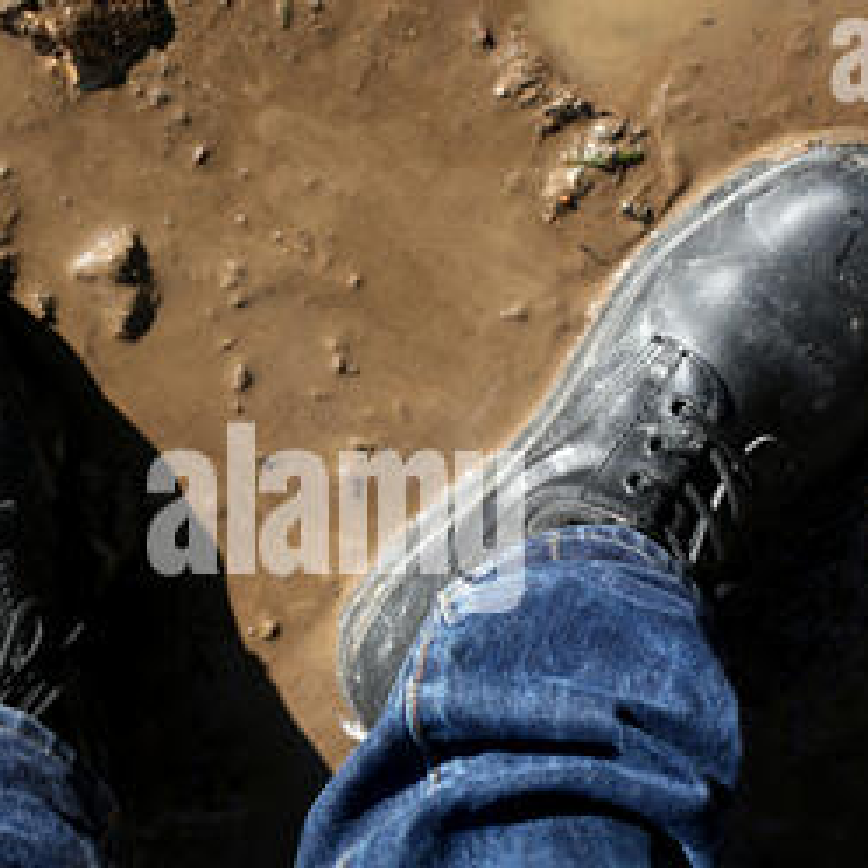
the rock in mud at pixel 120,281, width
3.1 centimetres
How far away does the black leather boot at pixel 698,383 sit from the point where this was shot?
69.0 centimetres
